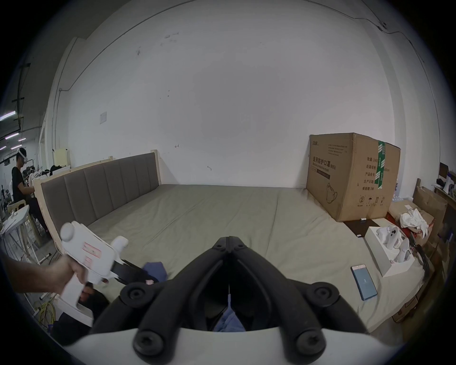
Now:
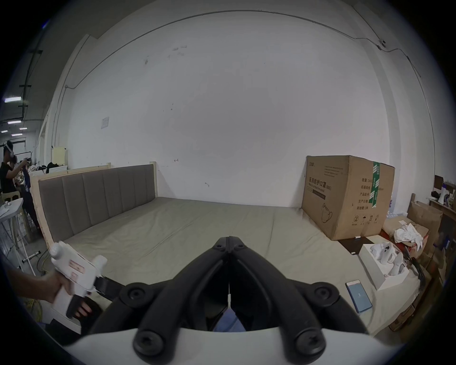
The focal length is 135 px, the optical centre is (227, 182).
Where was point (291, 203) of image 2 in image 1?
[295, 183]
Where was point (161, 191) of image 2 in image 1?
[164, 178]
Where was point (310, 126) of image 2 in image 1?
[311, 104]
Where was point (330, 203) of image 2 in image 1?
[334, 183]
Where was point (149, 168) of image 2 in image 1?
[150, 157]
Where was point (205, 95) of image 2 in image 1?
[201, 78]
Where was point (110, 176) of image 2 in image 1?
[111, 168]
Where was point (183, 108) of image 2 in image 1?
[180, 93]
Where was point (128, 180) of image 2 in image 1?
[130, 170]
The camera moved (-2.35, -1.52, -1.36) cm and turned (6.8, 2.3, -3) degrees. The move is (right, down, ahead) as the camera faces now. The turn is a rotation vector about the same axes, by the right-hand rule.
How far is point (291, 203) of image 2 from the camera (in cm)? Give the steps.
Same point in image 1: (295, 183)
Lens distortion: too large to triangulate
Estimated depth ≈ 119.6 cm
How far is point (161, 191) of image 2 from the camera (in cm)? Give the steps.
Same point in image 1: (164, 178)
Lens distortion: too large to triangulate
Estimated depth ≈ 136.8 cm
